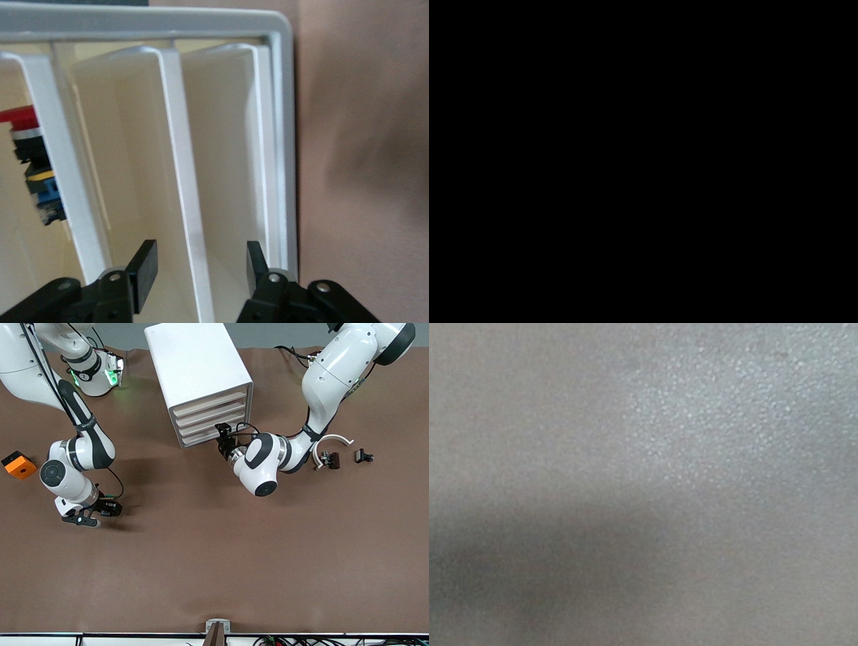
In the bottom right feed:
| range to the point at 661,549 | 15 centimeters |
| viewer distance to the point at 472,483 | 15 centimeters |
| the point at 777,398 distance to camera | 15 centimeters |
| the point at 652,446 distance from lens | 15 centimeters |
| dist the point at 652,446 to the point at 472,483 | 5 centimeters |
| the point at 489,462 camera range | 15 centimeters |
